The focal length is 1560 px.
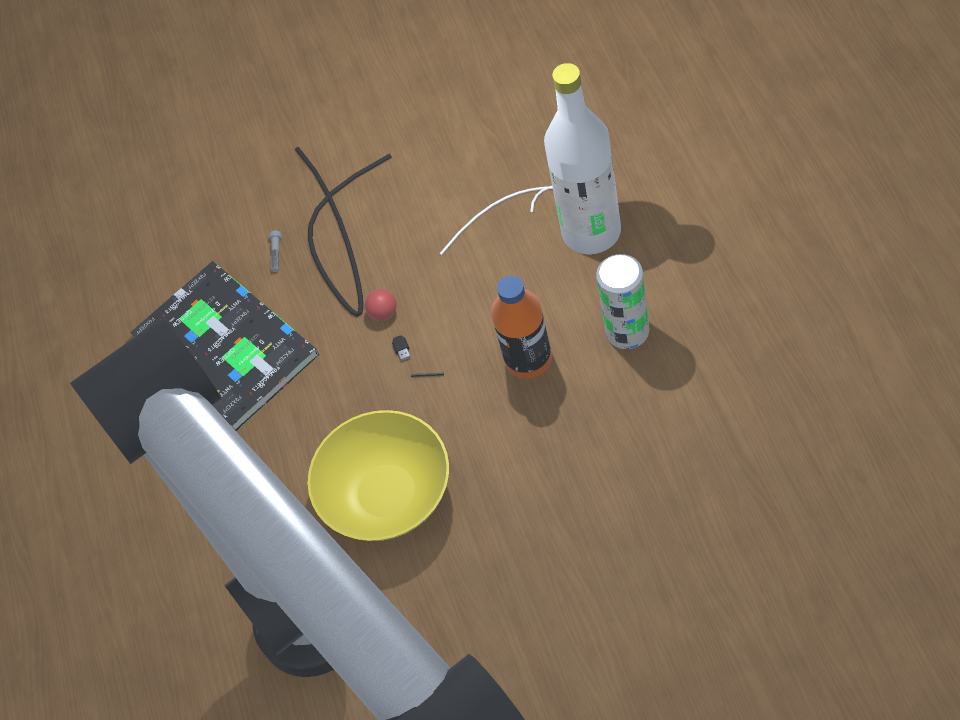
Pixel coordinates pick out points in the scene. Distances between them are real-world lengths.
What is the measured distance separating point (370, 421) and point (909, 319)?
64.9 centimetres

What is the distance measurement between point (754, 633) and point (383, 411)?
0.496 metres

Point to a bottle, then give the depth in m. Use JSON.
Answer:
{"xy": [581, 169], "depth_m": 1.815}

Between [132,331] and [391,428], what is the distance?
0.386 m

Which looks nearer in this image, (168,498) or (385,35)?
(168,498)

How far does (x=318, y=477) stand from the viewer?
1824 mm

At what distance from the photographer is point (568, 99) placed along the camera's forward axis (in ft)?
5.720

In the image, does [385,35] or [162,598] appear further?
[385,35]

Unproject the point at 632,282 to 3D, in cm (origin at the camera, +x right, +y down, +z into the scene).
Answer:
(17.3, -8.8, 177.6)

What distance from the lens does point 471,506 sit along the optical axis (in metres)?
1.814

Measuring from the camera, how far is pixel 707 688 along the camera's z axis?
5.457 ft

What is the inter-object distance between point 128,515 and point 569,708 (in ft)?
1.926

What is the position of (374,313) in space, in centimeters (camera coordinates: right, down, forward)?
(-13.1, -5.8, 193.7)

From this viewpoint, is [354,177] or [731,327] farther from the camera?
[354,177]

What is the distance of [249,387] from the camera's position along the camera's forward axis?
192.5 cm

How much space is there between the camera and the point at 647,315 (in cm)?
186.1

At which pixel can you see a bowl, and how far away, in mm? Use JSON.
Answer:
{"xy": [378, 475], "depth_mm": 1849}

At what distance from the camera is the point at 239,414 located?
6.257 ft

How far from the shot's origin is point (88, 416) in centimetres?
195.9
